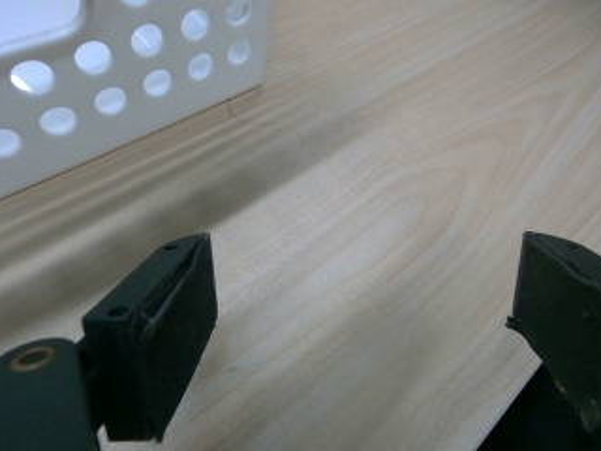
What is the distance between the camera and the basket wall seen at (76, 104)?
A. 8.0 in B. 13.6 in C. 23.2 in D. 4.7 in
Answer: D. 4.7 in
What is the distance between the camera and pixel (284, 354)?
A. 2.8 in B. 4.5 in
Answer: B. 4.5 in
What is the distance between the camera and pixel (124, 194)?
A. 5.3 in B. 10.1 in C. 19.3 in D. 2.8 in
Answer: A. 5.3 in
